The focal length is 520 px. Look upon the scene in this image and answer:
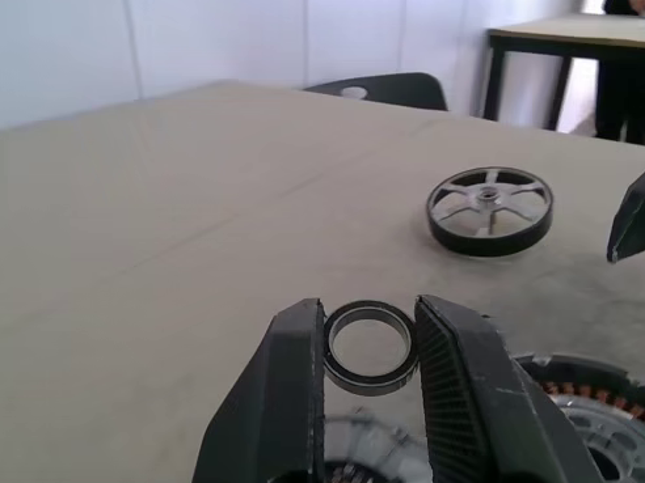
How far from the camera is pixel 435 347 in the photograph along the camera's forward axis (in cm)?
8.4

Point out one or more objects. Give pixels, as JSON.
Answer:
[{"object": "thin black ring", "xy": [370, 346]}]

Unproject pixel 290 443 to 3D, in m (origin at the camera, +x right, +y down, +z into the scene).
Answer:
(-0.004, 0.025, 0.061)

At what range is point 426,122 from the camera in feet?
2.146

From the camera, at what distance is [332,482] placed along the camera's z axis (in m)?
0.154

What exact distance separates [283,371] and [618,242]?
0.608 feet

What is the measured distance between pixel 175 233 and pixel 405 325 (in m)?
0.277

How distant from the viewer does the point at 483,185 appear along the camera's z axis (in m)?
0.342

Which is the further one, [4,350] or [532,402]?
[4,350]

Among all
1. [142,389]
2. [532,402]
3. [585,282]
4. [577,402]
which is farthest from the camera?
[585,282]

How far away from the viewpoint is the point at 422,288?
11.54 inches

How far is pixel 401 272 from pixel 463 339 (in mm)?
235

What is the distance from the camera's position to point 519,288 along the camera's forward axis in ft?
0.942

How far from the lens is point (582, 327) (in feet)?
0.830

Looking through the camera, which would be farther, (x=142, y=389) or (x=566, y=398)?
(x=142, y=389)

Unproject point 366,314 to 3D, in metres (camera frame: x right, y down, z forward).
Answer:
(0.010, 0.017, 0.118)

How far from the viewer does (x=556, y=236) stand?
347 mm

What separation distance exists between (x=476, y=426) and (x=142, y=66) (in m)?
0.836
